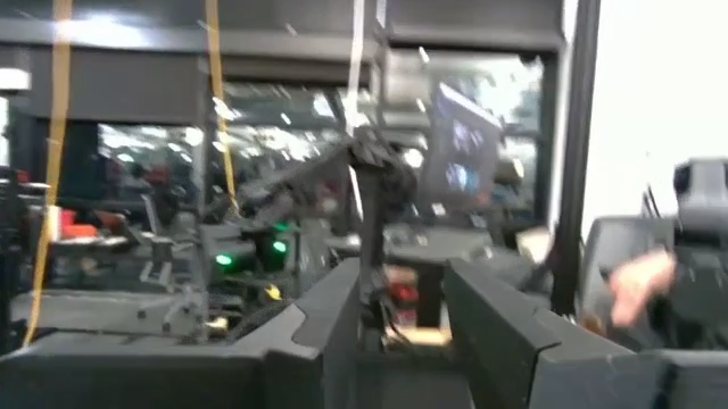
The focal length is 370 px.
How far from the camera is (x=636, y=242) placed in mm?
1112

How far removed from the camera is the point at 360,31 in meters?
3.13

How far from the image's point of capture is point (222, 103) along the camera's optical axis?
3330mm

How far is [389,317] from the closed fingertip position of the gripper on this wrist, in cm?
63.8

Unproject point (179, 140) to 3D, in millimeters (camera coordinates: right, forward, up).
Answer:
(-1718, 3342, 622)

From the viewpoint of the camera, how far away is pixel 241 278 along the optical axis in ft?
1.63

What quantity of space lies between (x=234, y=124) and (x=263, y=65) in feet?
2.00

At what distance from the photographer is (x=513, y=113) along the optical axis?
3.27 metres

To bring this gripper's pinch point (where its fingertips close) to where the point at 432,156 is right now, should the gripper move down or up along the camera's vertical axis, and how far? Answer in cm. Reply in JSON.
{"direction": "up", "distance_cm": 16.7}

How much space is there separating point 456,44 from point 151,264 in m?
3.16

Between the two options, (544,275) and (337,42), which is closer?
(544,275)

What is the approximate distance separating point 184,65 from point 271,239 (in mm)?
3336

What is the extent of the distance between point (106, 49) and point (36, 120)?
860 millimetres

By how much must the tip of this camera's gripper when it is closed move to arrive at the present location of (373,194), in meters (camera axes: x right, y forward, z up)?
(0.001, 0.576, 0.044)

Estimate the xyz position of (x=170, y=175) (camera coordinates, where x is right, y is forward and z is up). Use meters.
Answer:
(-1.821, 3.379, 0.304)

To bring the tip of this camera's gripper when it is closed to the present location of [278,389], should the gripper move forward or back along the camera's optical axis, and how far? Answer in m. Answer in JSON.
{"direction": "back", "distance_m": 0.071}

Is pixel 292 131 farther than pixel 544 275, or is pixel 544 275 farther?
pixel 292 131

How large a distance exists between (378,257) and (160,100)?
3.29 metres

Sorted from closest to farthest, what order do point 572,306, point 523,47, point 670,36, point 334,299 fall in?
point 334,299
point 572,306
point 670,36
point 523,47

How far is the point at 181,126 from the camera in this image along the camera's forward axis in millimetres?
3303

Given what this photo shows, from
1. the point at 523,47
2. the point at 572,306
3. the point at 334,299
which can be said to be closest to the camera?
the point at 334,299

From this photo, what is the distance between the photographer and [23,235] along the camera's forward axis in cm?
189.8

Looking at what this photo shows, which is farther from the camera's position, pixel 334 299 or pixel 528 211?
pixel 528 211

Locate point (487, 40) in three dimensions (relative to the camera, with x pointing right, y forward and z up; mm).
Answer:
(1005, 3070, 1411)

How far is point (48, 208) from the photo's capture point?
191.2 cm

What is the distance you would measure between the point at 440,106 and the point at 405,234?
1.648ft

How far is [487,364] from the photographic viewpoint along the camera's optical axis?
77mm
